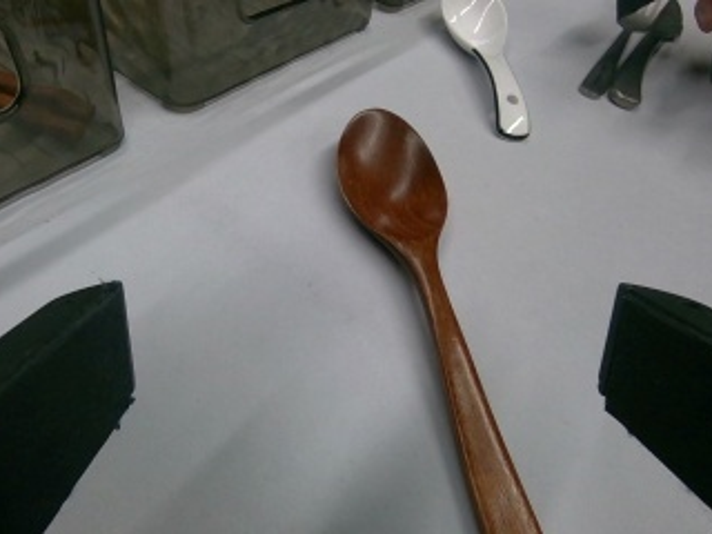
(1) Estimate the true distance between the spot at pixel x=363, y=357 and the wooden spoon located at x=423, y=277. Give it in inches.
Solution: 1.3 inches.
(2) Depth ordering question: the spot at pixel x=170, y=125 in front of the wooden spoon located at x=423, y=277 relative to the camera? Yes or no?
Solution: No.
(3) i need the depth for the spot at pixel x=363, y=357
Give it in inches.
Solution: 5.8 inches.
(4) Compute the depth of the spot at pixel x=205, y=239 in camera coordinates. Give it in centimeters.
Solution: 16.3 centimeters.
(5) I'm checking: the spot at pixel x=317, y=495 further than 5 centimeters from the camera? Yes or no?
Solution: Yes.
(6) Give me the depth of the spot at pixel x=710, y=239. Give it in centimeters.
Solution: 22.2 centimeters.
